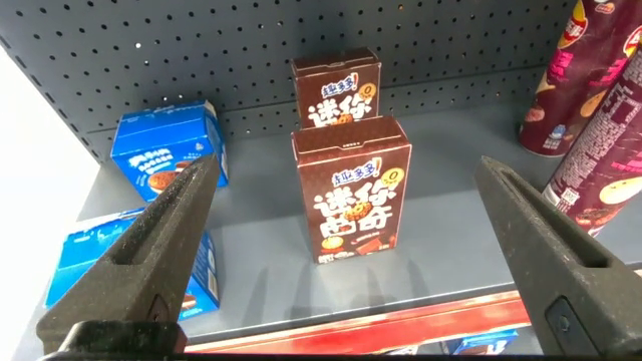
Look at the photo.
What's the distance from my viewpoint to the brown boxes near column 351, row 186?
That's 29.5cm.
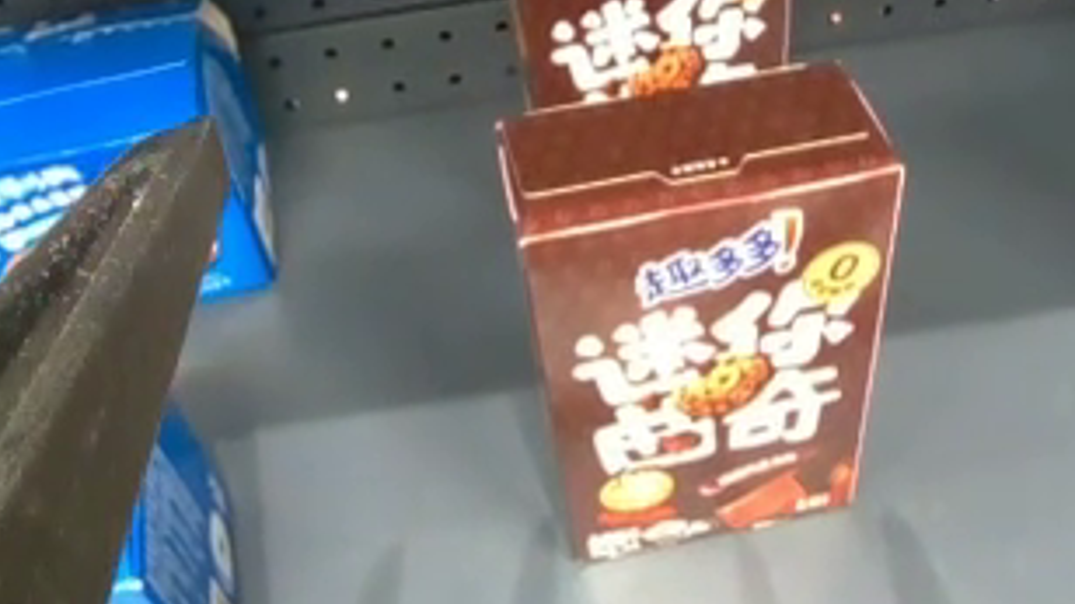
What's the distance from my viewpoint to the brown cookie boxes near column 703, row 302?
That's 30.0cm.
